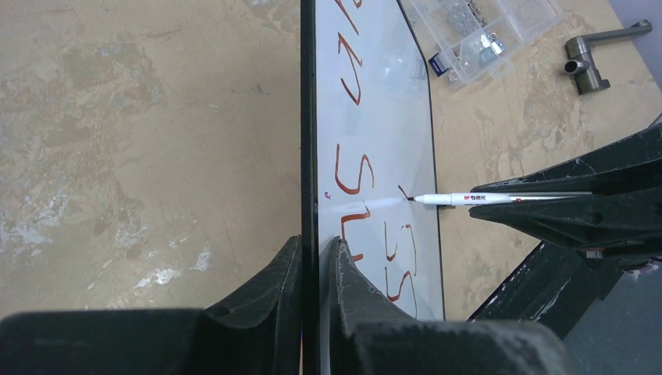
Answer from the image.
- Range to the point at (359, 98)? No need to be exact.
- Somewhere near 7 inches.
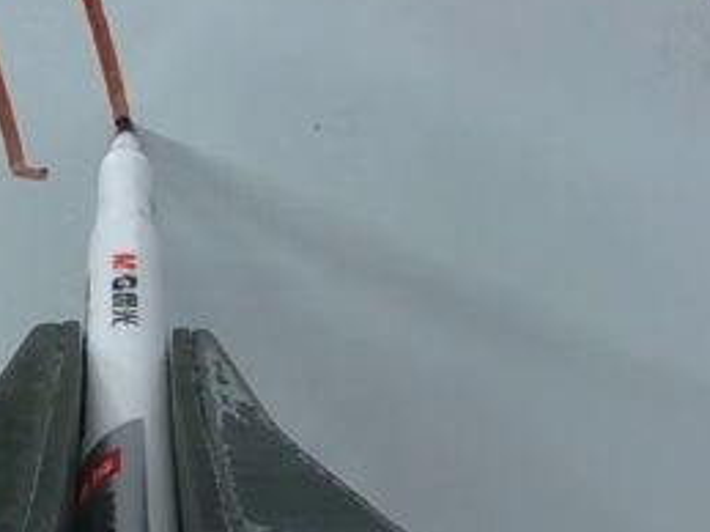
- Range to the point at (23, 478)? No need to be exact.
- Somewhere near 4 inches.
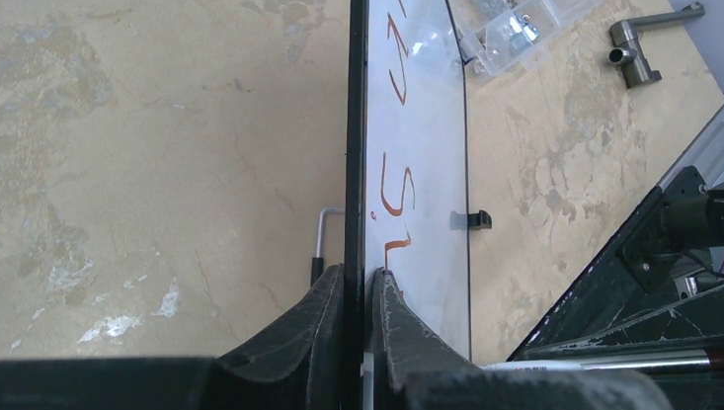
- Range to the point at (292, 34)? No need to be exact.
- Somewhere near 16 inches.
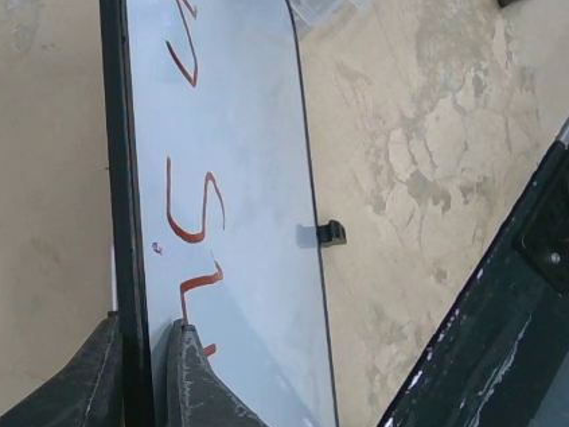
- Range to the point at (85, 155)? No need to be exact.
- Somewhere near 14 inches.
